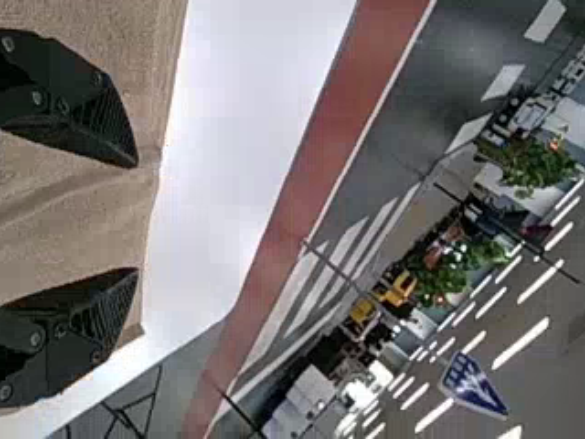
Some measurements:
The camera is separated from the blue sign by 2.77 metres.
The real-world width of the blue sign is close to 0.42 metres.
